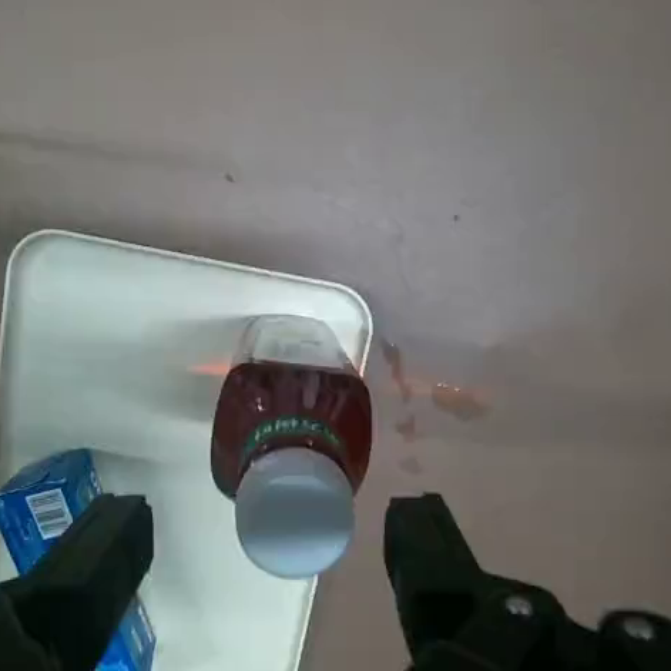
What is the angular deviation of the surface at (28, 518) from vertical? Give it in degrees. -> 89 degrees.
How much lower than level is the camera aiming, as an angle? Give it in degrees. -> 79 degrees.
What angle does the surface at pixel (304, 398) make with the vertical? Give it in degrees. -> 20 degrees.
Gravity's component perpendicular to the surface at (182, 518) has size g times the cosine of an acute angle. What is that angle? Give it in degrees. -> 0 degrees.
